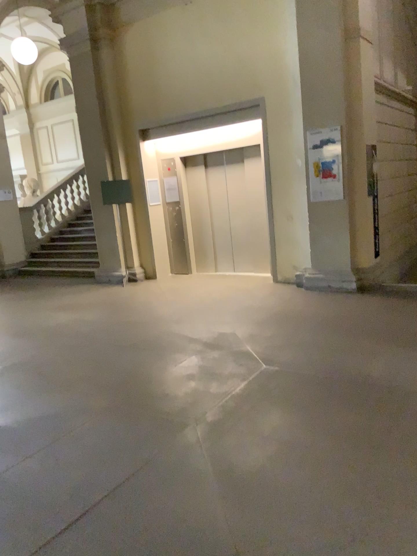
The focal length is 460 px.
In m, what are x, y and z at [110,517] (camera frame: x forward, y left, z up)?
(2.20, 0.46, -1.17)

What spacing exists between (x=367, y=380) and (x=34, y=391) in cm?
264

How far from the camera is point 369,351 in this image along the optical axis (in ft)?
12.8

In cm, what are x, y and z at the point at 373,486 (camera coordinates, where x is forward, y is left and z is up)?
(223, -80, -104)

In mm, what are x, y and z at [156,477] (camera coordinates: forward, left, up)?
(2469, 273, -1099)

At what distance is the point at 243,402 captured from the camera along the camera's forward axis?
10.6 feet

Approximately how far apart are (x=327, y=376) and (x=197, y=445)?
50.1 inches

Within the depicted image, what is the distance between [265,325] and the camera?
4.89 metres

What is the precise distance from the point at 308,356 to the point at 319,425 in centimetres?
117

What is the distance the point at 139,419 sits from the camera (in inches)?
124

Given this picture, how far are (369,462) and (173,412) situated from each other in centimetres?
132

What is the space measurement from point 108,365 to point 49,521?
6.73 ft

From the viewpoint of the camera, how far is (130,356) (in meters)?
4.39

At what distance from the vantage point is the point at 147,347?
4.58 meters

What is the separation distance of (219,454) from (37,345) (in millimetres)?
3014

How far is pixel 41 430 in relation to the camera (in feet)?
10.3

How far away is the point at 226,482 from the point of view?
2377 mm

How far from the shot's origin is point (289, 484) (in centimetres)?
231
